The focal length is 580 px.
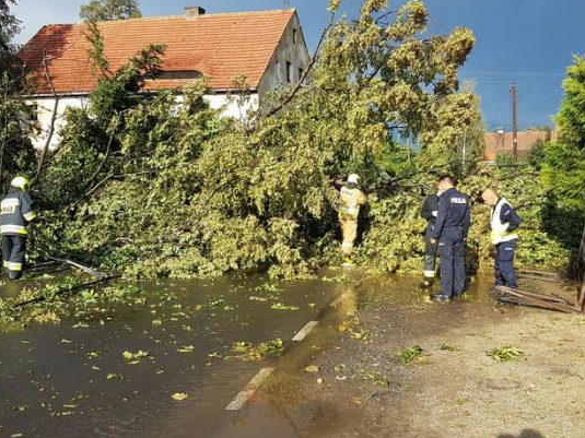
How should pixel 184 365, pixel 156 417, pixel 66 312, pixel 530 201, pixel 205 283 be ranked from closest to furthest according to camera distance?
pixel 156 417
pixel 184 365
pixel 66 312
pixel 205 283
pixel 530 201

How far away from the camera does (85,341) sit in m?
6.30

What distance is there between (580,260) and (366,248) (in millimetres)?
3765

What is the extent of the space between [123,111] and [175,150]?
1.93 metres

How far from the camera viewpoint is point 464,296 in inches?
329

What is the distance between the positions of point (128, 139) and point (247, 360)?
783 cm

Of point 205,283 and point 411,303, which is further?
point 205,283

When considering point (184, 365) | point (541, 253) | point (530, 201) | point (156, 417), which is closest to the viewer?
point (156, 417)

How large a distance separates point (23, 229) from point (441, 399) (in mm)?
7796

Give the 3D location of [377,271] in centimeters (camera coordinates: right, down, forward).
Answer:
(155, 95, 1042)

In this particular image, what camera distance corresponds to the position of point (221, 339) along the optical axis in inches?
250

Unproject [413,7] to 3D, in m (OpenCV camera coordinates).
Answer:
(2.65, -4.63, 12.49)

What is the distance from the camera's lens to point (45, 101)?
77.9 feet

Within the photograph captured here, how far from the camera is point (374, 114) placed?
1202cm

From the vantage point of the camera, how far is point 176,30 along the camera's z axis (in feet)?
89.5

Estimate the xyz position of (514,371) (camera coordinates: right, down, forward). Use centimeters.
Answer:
(195, 135, 498)

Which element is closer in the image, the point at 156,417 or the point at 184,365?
the point at 156,417

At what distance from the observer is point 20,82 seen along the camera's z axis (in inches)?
589

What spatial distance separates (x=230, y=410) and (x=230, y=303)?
150 inches

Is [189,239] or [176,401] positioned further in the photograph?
[189,239]

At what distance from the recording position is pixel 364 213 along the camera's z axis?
1251 centimetres

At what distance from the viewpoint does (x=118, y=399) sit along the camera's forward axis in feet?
15.3

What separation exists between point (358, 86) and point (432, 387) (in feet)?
29.1
